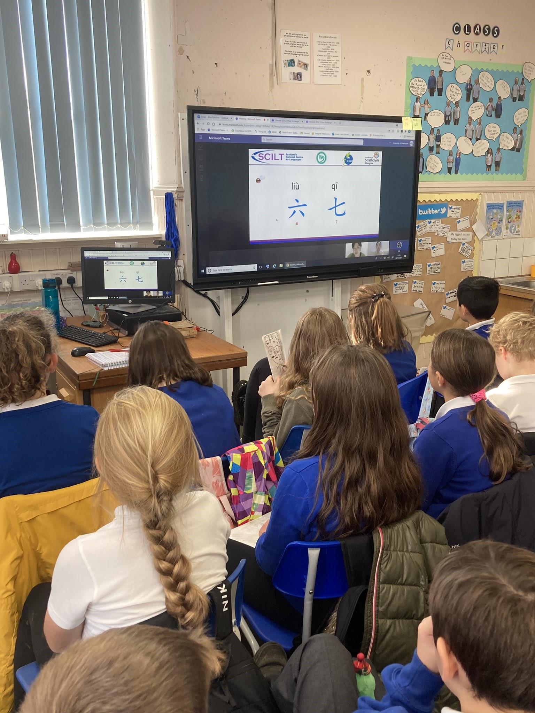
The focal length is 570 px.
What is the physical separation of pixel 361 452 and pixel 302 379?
765 mm

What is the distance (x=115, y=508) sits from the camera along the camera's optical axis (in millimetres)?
1113

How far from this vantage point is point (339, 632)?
3.74 feet

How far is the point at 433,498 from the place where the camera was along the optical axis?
5.58 ft

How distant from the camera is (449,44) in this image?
12.8 ft

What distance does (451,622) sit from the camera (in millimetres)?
759

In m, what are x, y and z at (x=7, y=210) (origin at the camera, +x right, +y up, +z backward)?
(-1.36, 0.76, -2.97)

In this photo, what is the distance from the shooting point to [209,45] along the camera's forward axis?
321cm

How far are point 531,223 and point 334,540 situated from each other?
4.18 metres

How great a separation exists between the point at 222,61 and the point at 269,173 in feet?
2.20

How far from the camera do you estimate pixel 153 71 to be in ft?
10.1

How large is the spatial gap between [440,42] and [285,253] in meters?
1.85

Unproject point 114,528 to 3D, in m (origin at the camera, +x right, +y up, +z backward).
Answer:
(-0.28, -0.31, -1.04)

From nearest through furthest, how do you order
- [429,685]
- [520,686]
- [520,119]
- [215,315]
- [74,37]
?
[520,686] → [429,685] → [74,37] → [215,315] → [520,119]

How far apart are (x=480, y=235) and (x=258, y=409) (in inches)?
108

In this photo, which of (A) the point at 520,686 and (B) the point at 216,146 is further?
(B) the point at 216,146

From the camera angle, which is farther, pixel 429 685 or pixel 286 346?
pixel 286 346

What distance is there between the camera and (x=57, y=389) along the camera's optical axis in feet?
10.1

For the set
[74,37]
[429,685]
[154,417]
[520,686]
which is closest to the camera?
[520,686]

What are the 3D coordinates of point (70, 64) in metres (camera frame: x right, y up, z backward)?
(-1.02, 1.51, -2.94)

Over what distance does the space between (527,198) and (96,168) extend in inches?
130

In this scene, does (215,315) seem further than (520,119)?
No

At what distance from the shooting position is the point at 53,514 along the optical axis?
4.03 ft
